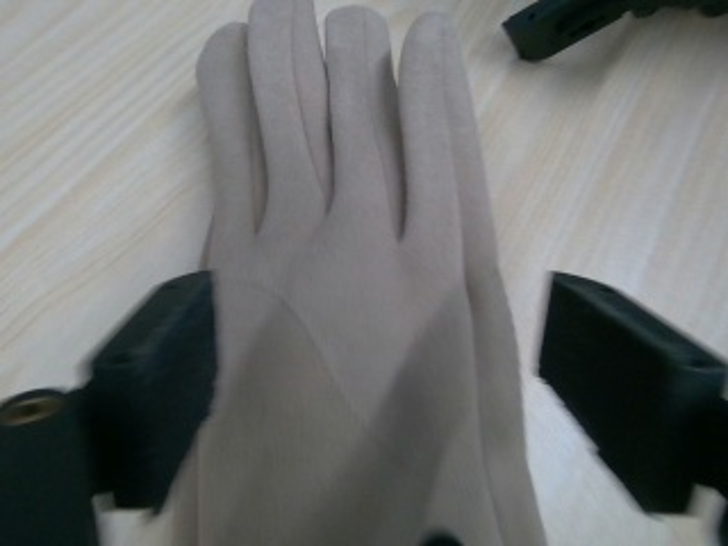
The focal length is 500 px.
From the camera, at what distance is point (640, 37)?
23.2cm

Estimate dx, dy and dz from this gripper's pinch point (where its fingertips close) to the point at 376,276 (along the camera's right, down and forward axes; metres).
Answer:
(0.000, -0.006, 0.042)

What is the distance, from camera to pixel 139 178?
0.17 meters

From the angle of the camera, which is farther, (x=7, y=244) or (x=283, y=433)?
(x=7, y=244)

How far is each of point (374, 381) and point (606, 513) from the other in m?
0.08

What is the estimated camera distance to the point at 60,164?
170mm

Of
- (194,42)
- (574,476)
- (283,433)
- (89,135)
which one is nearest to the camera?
(283,433)

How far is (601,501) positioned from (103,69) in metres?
0.23

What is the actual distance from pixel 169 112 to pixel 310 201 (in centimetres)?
7.0

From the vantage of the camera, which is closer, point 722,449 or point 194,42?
point 722,449

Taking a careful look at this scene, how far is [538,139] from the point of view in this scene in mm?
201

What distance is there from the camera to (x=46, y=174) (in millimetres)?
168

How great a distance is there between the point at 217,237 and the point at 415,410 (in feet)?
0.28

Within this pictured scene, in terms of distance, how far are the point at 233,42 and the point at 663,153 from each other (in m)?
0.18

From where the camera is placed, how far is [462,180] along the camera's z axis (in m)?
0.18

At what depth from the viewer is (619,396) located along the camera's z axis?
0.255 ft

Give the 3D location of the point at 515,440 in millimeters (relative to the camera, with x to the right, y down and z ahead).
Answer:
(41, 46, 138)

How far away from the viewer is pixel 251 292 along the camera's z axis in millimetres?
153

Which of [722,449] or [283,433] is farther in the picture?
[283,433]

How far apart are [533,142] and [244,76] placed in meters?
0.12

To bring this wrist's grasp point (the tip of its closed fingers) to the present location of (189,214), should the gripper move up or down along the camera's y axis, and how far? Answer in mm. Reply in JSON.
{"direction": "up", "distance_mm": 28}

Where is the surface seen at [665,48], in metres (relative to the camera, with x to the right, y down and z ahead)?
(0.137, -0.102, 0.231)

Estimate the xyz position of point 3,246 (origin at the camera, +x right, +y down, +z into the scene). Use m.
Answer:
(-0.119, -0.009, 0.155)

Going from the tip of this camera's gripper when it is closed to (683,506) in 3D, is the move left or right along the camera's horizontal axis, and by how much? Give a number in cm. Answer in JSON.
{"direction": "right", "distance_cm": 4.1}

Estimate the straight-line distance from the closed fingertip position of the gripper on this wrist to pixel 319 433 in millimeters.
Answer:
40

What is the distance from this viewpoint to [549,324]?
0.10m

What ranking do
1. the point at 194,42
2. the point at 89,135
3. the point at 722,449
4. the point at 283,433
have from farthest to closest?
1. the point at 194,42
2. the point at 89,135
3. the point at 283,433
4. the point at 722,449
